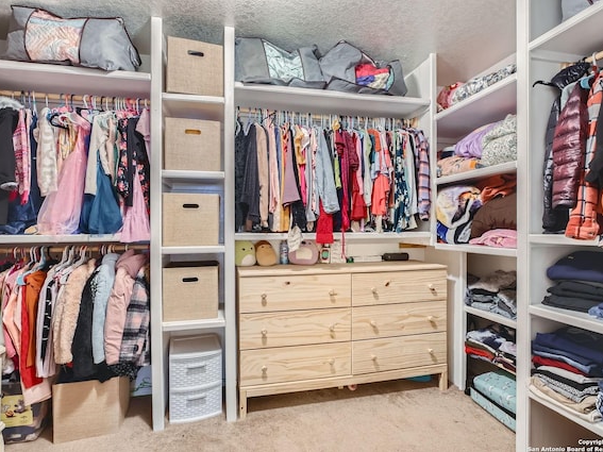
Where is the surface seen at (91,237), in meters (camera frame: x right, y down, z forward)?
(-1.14, 0.06, 1.72)

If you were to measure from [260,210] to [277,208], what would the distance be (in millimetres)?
110

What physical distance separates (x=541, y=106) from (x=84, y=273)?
2.37m

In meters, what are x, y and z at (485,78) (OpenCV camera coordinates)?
(1.03, -0.84, 1.90)

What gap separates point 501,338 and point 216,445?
171 cm

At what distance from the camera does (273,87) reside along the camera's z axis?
195 centimetres

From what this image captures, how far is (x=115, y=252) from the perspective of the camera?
203 centimetres

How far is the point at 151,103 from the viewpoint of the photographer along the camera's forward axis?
1750 millimetres

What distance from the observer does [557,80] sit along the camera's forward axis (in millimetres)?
1472

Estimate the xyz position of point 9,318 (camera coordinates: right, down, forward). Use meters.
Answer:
(-1.46, 0.46, 1.55)

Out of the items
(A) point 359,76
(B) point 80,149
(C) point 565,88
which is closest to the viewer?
(C) point 565,88

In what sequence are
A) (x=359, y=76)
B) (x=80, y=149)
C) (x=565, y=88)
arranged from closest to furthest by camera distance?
(x=565, y=88)
(x=80, y=149)
(x=359, y=76)

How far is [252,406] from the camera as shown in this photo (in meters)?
1.96

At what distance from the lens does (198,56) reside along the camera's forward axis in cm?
181

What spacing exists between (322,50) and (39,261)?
2.16 m

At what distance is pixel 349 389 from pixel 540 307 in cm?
124

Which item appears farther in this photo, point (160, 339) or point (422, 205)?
point (422, 205)

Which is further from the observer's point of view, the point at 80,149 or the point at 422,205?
the point at 422,205

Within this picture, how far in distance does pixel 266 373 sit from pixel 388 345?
2.54 ft

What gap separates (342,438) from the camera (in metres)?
1.68

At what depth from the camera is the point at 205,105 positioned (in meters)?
1.88

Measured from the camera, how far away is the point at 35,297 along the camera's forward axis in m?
1.61

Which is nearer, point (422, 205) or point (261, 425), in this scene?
point (261, 425)
